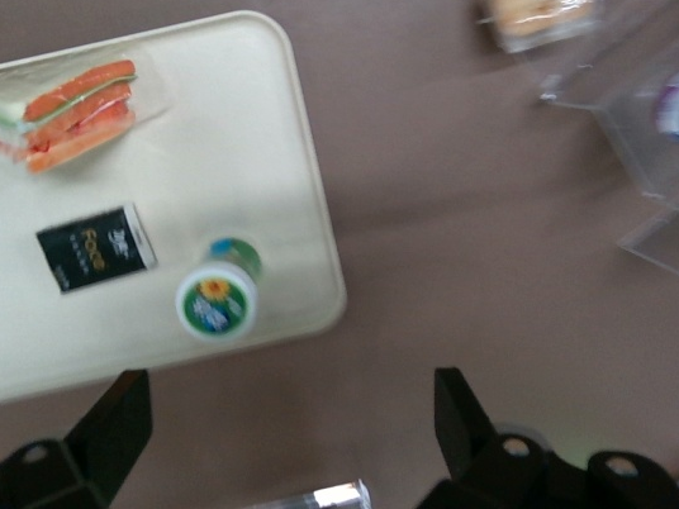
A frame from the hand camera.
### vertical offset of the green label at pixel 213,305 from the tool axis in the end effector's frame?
Down by 1.5 in.

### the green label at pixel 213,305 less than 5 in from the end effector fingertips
Nope.

